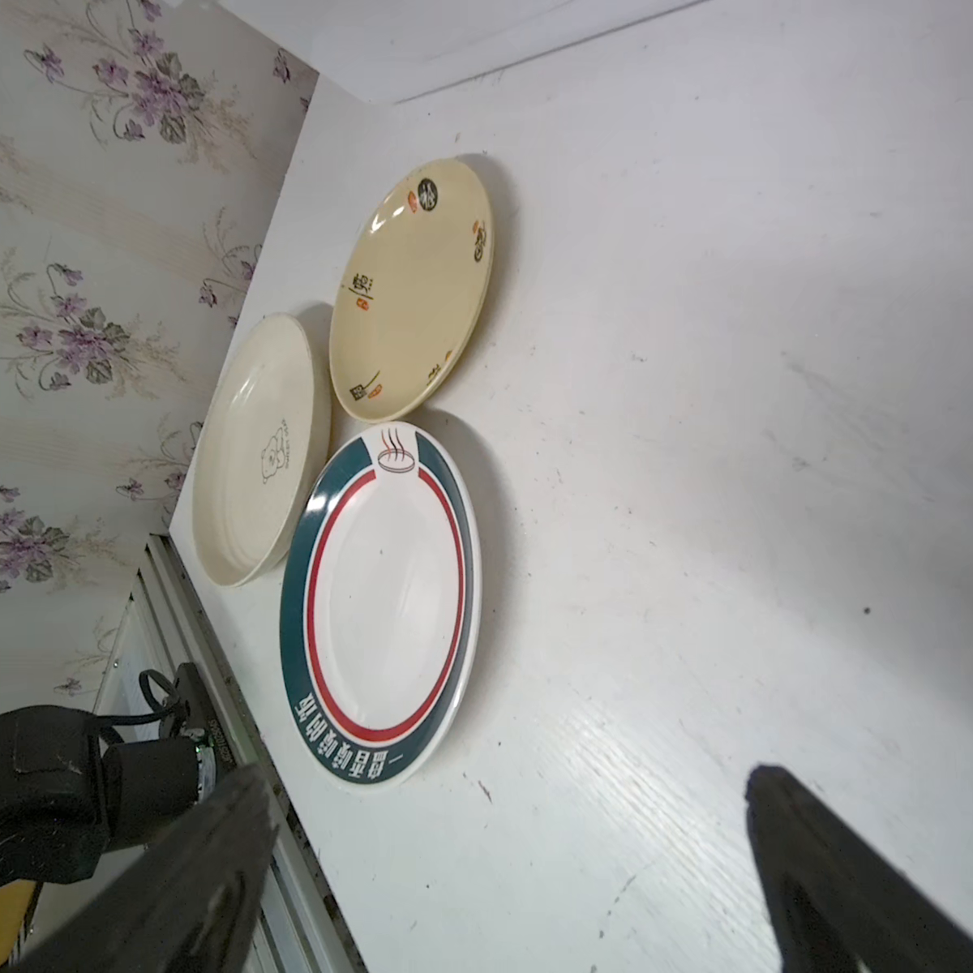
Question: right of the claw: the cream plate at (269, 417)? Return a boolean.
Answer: False

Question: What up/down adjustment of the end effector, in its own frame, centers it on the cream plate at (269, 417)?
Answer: Down: 0.067 m.

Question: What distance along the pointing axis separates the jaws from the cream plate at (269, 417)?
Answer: ~0.358 m.

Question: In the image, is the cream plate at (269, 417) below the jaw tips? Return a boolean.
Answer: False.

